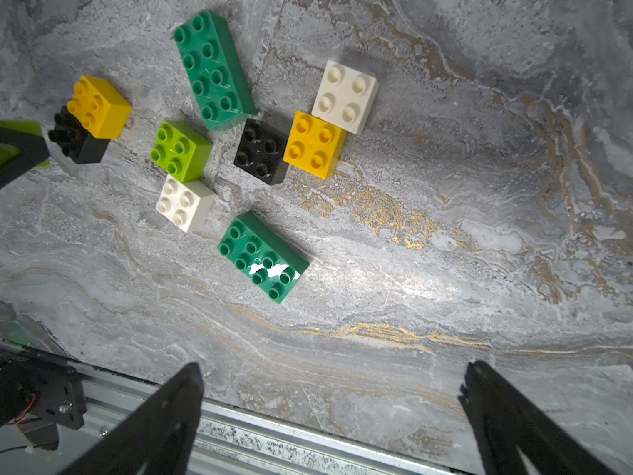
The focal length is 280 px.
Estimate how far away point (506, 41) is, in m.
0.160
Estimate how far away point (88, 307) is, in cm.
29.4
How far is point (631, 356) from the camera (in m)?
0.177
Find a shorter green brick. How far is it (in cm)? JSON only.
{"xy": [261, 257], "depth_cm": 20.7}
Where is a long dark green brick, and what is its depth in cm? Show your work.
Position in the image: (212, 68)
Edges: (188, 79), (239, 60)
Size in the image = √((239 − 188)² + (79 − 60)²) = 54 px
True size ≈ 3.7 cm
Depth = focal length × true size ÷ size in the image = 280 × 3.7 ÷ 54 = 19.2 cm
